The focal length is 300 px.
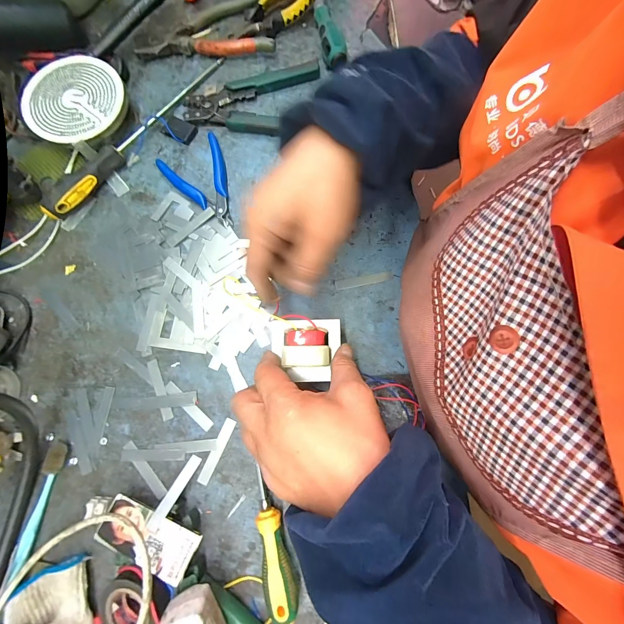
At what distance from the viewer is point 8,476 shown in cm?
31.4

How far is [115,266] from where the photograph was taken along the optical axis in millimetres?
360

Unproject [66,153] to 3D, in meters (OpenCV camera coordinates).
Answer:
(-0.320, -0.207, 0.396)

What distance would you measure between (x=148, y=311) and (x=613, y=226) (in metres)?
0.397

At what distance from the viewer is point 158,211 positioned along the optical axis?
14.65 inches

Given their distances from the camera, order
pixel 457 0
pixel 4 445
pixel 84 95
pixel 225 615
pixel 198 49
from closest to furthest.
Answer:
1. pixel 225 615
2. pixel 4 445
3. pixel 84 95
4. pixel 198 49
5. pixel 457 0

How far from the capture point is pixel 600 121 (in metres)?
0.154

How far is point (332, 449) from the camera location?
19.8cm

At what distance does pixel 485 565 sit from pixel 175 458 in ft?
0.911

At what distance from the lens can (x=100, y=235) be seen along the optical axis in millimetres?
369

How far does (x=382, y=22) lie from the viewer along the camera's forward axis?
43.0 centimetres

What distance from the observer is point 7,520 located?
0.303m

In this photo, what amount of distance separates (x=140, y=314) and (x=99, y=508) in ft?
0.638

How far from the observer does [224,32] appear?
433 mm

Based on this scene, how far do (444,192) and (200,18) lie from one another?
44.5cm

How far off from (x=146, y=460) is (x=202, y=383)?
93mm

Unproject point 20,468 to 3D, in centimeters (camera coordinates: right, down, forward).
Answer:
(-29.7, 16.0, 31.3)

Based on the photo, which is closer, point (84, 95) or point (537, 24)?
point (537, 24)

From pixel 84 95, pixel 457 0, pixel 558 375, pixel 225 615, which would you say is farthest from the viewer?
pixel 457 0

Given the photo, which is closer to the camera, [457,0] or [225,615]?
[225,615]

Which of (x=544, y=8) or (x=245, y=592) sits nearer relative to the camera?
(x=544, y=8)

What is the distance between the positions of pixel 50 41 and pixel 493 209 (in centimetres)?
60.1

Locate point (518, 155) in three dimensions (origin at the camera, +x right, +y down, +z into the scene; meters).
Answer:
(0.134, -0.102, 0.194)
